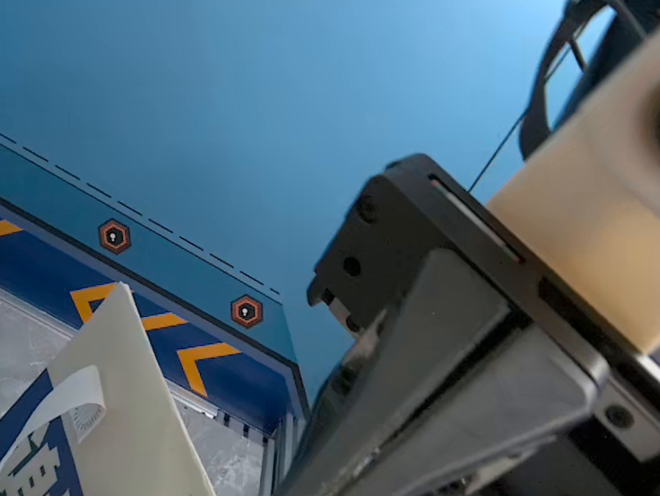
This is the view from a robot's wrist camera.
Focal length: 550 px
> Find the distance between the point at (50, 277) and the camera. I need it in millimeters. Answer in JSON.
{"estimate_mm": 698}
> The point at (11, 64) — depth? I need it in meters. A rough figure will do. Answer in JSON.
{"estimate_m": 0.59}
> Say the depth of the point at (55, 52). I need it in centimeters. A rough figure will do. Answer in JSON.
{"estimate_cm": 59}
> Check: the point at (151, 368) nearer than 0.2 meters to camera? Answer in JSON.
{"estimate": false}
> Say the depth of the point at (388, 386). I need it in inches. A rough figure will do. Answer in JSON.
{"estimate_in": 5}
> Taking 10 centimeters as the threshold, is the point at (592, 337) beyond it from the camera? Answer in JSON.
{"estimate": true}
